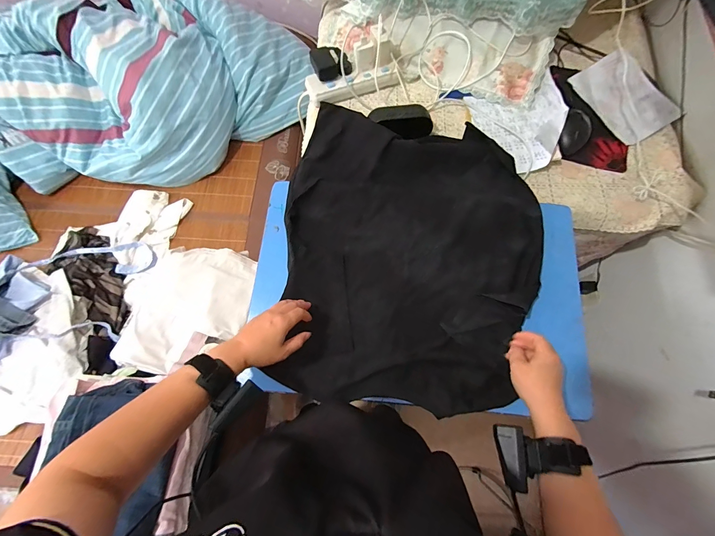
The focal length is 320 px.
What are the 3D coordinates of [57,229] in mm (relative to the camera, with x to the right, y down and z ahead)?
(-974, -126, 1026)

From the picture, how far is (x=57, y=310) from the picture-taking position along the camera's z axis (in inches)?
33.54

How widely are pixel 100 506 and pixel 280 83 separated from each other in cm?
110.3

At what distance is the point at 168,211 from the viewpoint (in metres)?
1.01

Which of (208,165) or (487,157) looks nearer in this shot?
(487,157)

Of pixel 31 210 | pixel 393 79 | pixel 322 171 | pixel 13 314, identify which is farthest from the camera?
pixel 31 210

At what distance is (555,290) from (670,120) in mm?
495

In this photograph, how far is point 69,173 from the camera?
3.350ft

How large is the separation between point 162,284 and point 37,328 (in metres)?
0.42

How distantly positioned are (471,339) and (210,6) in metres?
1.22

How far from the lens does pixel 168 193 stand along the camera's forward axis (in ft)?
3.38

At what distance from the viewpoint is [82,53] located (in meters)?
0.85

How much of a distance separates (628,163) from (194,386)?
3.022 ft

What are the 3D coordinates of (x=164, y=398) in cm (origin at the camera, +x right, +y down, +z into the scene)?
(-21.1, 14.3, 34.6)

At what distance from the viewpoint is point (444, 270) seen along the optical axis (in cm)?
58.9

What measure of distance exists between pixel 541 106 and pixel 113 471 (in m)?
0.95

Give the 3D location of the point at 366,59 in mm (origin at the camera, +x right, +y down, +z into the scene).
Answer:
(19, -454, 689)

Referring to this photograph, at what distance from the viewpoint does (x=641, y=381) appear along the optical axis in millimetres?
774

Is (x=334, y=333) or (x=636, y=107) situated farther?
(x=636, y=107)

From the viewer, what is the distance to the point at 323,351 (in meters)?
0.55

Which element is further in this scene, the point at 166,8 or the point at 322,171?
the point at 166,8

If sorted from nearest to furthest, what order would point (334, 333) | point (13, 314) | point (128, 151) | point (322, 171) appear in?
point (334, 333), point (322, 171), point (13, 314), point (128, 151)

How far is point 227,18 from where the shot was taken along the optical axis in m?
0.97
